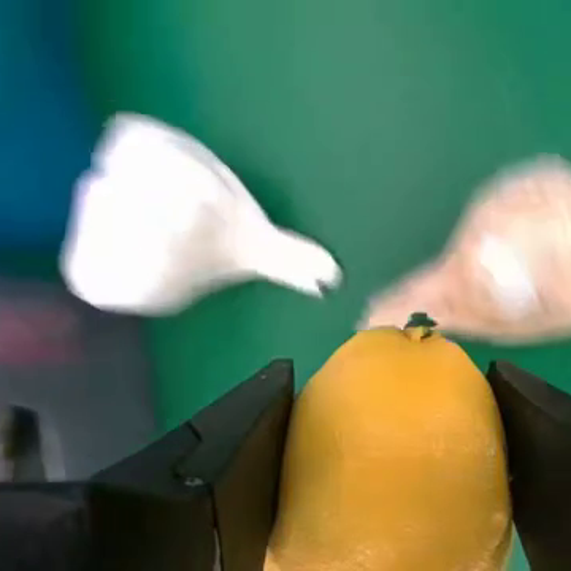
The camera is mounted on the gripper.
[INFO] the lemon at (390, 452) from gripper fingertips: 0.032 metres
